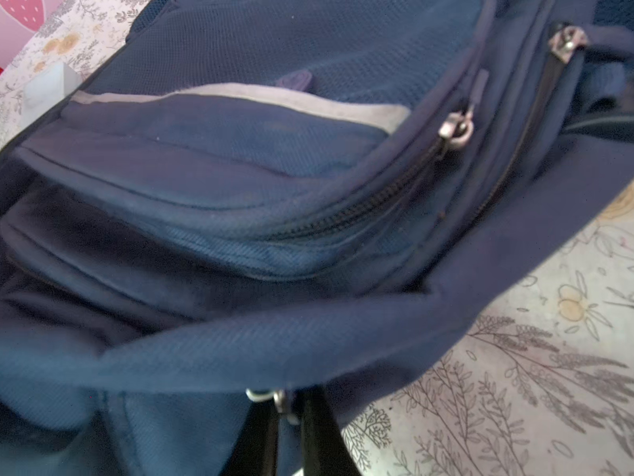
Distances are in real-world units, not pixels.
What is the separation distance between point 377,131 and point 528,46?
79 mm

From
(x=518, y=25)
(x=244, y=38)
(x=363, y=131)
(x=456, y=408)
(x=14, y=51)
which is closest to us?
(x=363, y=131)

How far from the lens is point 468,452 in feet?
0.470

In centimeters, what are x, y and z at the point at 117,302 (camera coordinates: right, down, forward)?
(-6.3, 1.9, 7.8)

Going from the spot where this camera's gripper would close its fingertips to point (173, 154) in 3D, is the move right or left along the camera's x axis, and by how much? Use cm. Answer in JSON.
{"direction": "left", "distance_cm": 3.7}

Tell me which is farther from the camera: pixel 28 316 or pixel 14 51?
pixel 14 51

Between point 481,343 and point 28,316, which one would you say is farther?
point 481,343

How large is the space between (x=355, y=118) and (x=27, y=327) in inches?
4.17

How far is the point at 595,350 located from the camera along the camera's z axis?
0.148 m

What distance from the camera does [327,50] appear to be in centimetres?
10.0

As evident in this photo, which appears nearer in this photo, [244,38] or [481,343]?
[244,38]

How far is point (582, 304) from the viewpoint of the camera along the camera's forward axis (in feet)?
0.509

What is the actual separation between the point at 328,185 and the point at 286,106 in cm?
3.4

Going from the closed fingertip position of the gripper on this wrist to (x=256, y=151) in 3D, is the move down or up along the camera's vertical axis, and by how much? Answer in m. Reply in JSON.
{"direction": "up", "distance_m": 0.072}

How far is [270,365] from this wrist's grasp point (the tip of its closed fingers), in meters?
0.039

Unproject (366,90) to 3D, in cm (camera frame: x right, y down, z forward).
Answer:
(1.4, -4.1, 8.0)

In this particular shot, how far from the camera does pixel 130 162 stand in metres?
0.083

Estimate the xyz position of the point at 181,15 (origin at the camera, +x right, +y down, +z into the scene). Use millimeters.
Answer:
(-86, -131, 156)

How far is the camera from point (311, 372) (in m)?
0.065

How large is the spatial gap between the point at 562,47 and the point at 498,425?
157 mm

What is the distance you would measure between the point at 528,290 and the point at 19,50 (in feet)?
2.554

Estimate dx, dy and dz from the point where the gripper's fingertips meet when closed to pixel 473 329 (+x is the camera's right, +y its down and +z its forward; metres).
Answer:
(0.097, -0.001, 0.064)

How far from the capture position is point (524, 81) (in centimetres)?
10.2

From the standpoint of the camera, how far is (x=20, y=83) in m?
0.348

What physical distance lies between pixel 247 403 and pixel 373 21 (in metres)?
0.136

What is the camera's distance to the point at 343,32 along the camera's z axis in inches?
4.04

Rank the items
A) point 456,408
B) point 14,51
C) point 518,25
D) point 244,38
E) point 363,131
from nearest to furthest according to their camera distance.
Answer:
1. point 363,131
2. point 518,25
3. point 244,38
4. point 456,408
5. point 14,51
